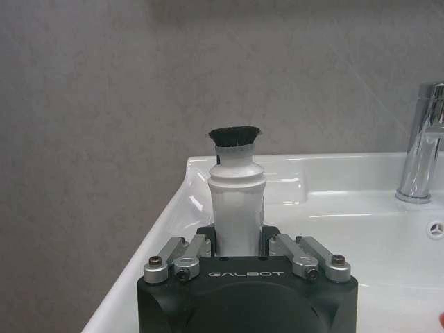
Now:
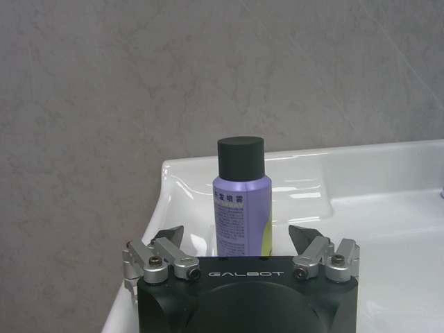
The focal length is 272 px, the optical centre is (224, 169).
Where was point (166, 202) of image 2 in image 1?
[188, 186]
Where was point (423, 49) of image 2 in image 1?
[384, 84]
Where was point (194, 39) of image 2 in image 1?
[214, 74]
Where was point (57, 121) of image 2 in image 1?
[119, 126]
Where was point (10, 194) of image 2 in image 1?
[84, 175]
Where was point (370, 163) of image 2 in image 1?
[340, 167]
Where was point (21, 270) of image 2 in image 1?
[86, 230]
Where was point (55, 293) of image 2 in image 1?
[107, 249]
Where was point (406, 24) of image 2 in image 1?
[370, 65]
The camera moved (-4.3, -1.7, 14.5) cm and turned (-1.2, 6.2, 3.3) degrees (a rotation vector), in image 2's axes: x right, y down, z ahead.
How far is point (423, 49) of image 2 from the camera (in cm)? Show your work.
Match in image 1: (384, 84)
Lens distortion: small
Corrected for the turn = (384, 84) rotated by (1.2, -6.2, -3.3) degrees = (343, 75)
Parallax in x = 343 - 423 = -80 px
Pixels from centre = 343 - 224 = 119 px
Depth = (focal length * move right - pixels from centre * move ahead) / parallax = (272 * (-4.3) - 119 * 14.5) / (-80) = (-1169.6 - 1725.5) / (-80) = -2895.1 / (-80) = 36.2 cm
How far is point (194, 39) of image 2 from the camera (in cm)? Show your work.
Match in image 1: (214, 74)
Lens distortion: small
Corrected for the turn = (214, 74) rotated by (1.2, -6.2, -3.3) degrees = (178, 68)
Parallax in y = 68 - 39 = 29 px
Pixels from centre = 68 - 169 = -101 px
Depth = (focal length * move down - pixels from centre * move ahead) / parallax = (272 * (-1.7) - (-101) * 14.5) / 29 = (-462.4 - (-1464.5)) / 29 = 1002.1 / 29 = 34.6 cm
